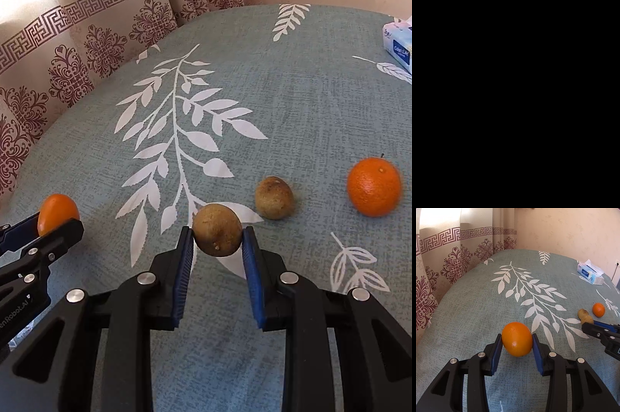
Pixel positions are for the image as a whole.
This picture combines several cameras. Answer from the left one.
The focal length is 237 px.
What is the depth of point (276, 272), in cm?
8.2
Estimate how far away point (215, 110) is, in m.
0.247
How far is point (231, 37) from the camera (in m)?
0.372
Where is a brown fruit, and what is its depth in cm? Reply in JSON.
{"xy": [217, 233], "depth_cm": 11.2}
